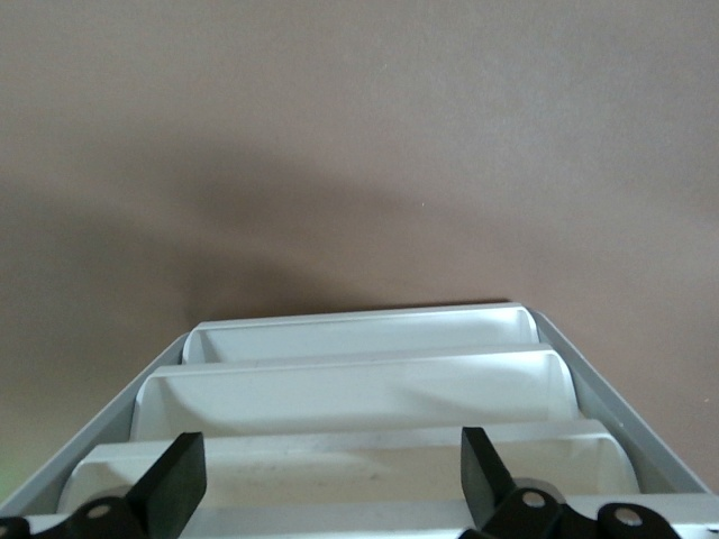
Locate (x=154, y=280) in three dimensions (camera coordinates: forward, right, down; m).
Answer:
(0.340, -0.163, 0.004)

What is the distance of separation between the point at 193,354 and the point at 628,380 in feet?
1.133

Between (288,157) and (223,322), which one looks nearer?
(288,157)

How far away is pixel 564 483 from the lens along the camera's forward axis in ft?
0.643

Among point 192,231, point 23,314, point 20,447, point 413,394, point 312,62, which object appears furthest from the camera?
point 20,447

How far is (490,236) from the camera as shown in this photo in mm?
320

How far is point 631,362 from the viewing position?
1.140 feet

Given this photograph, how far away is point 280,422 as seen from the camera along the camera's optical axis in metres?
0.276

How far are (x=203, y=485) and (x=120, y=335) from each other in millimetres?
253

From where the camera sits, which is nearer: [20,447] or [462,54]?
[462,54]

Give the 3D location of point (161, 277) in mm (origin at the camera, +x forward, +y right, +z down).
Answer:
(339, -158, 3)

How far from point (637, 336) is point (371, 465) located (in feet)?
0.846

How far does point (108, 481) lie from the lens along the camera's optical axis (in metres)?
0.211

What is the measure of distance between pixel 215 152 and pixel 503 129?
0.202 metres

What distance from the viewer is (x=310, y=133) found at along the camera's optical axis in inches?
11.87

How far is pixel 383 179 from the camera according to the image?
310 millimetres

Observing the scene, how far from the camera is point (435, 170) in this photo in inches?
12.08

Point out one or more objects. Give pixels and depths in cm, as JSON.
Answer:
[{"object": "drawer", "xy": [348, 448], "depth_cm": 19.8}]
